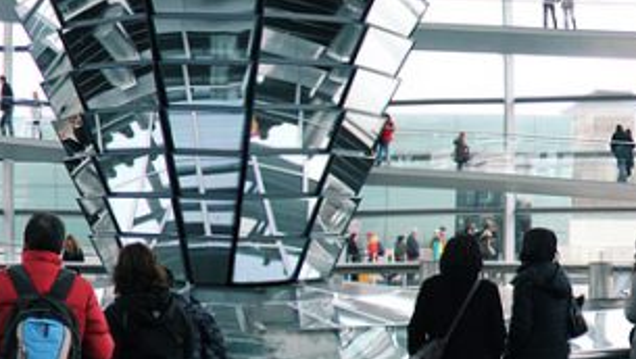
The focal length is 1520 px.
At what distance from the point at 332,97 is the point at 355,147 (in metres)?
0.71

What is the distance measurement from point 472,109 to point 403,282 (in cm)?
925

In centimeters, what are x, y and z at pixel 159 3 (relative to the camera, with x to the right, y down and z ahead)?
(-128, -142, 1225)

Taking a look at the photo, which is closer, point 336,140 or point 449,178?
point 336,140

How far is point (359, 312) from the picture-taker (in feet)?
39.4

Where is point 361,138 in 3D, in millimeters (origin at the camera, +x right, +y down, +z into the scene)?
(390, -363, 13604)

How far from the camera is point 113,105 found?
1296cm

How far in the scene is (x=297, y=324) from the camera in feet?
33.5

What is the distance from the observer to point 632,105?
34496mm

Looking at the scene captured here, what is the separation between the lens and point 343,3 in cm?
1272

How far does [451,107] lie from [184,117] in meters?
22.4

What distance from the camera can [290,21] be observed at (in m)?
12.5

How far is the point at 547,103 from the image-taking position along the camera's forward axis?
34374 millimetres

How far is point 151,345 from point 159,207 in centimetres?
672

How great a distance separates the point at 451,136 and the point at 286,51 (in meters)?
16.7

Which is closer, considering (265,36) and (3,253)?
(265,36)

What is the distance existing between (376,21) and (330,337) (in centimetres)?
484

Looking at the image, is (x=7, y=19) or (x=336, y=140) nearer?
(x=336, y=140)

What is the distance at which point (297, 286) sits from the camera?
45.3 ft

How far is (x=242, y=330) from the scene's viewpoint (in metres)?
10.3

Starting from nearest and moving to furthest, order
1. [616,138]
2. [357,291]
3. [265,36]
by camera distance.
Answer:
[265,36]
[357,291]
[616,138]

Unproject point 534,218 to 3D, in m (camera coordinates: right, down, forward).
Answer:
(5.05, 0.89, 35.80)

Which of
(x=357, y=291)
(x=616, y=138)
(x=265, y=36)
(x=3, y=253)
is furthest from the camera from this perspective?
(x=616, y=138)
